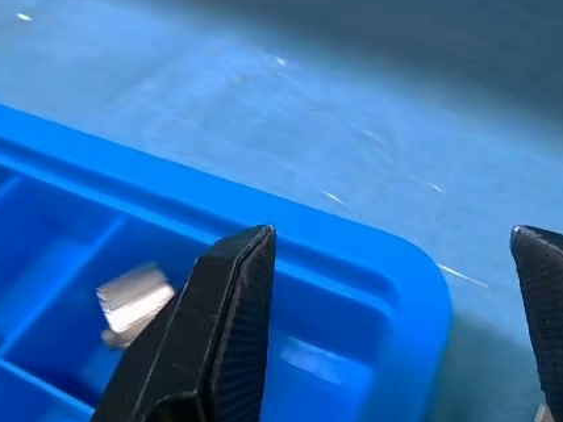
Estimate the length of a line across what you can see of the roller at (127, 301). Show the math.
Real size ≈ 2.1 cm
Endpoints: (106, 323), (159, 270)
Size in the image = √((159 − 106)² + (323 − 270)²) = 75 px
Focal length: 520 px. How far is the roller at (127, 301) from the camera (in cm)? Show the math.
Depth = focal length × real size ÷ size in the image = 520 × 2.1 ÷ 75 = 14.6 cm
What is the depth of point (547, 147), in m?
0.23
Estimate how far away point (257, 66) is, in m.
0.28
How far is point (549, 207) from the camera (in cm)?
20.9
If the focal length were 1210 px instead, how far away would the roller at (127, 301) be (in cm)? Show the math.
Depth = focal length × real size ÷ size in the image = 1210 × 2.1 ÷ 75 = 33.9 cm
